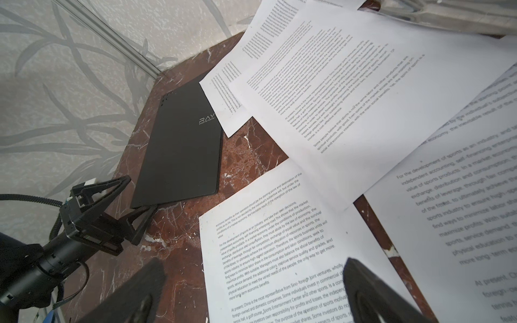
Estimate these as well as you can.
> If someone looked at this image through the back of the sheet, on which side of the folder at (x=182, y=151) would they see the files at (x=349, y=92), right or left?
left
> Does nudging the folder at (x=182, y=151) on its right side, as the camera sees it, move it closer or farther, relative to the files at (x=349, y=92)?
farther
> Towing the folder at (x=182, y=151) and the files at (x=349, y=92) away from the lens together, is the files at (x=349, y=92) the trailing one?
yes
